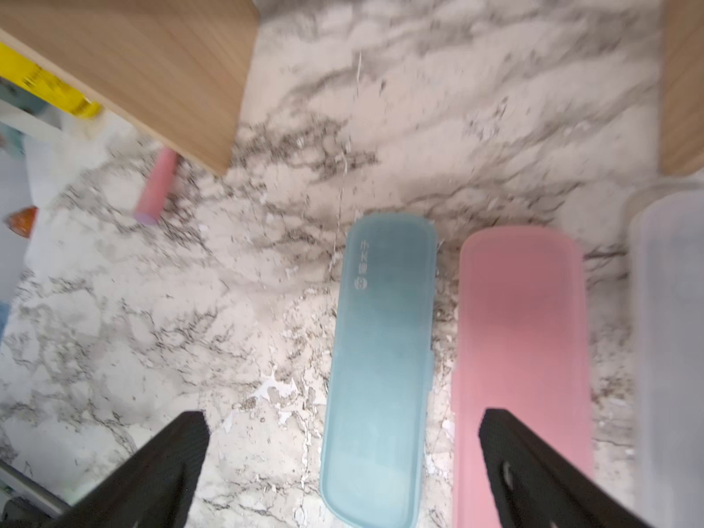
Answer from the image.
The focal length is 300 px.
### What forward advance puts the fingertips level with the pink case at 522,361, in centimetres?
8.6

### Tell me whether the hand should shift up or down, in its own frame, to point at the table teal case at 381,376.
down

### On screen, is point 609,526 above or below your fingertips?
Below

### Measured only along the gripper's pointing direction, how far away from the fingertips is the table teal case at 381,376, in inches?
4.0

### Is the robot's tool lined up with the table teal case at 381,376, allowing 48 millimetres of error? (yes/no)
No

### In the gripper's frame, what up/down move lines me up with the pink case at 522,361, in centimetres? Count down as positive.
5.4

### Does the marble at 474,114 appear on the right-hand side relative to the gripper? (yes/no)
Yes

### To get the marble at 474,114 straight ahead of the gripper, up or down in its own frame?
up

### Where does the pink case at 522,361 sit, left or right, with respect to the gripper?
right

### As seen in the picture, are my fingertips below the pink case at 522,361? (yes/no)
Yes

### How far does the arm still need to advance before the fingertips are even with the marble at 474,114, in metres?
0.213

